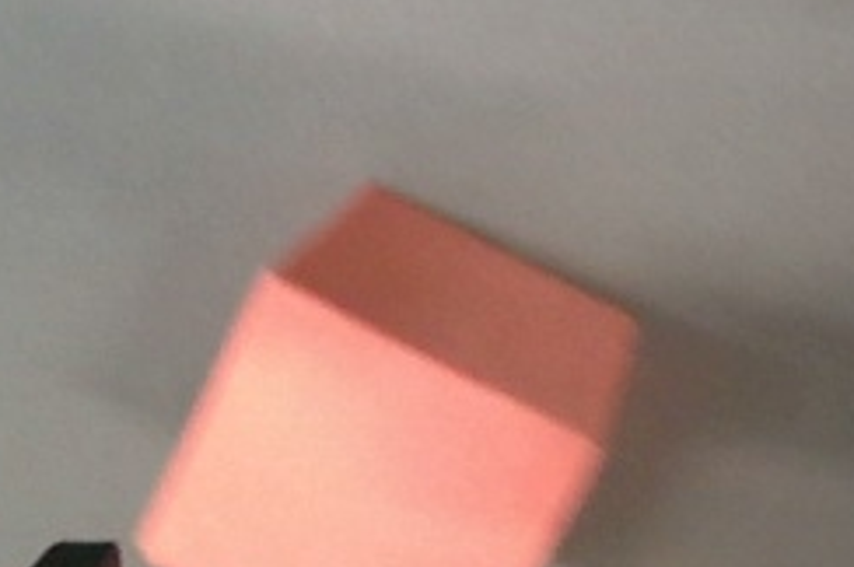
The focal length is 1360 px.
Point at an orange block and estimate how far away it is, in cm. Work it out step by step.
Location: (393, 449)
Edges: (220, 353), (566, 530)
Span in the image = √((566 - 220)² + (530 - 353)²) = 389 px
True span ≈ 6.5 cm
Distance from the camera = focal length × true span / span in the image = 1360 × 6.5 / 389 = 22.7 cm
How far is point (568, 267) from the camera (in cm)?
27.8
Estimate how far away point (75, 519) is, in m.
0.303
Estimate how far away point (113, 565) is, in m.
0.148
